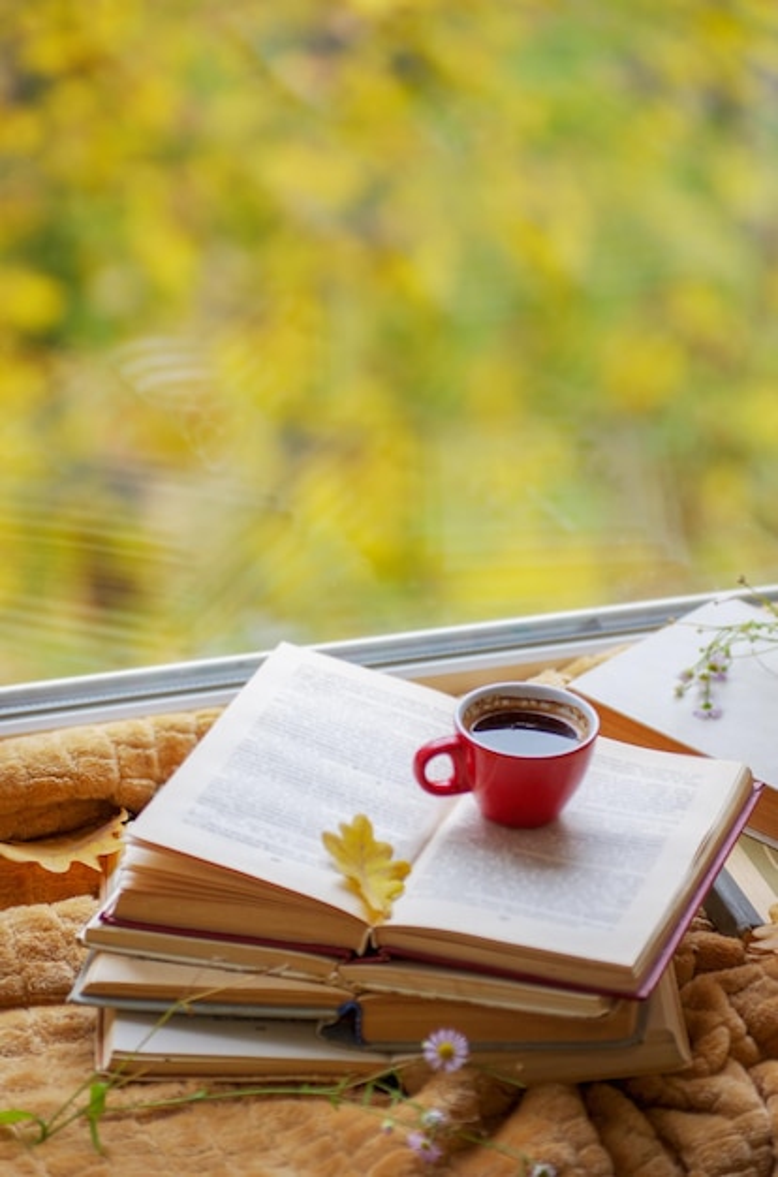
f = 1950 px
the red coffee cup breadth (centimetres) = 8
Distance (the yellow oak leaf seen at (367, 865), the hardcover book seen at (453, 854)) (centimetres) = 4
the red coffee cup seen at (513, 751) / the book page seen at (579, 858) distance (centimetres) = 6
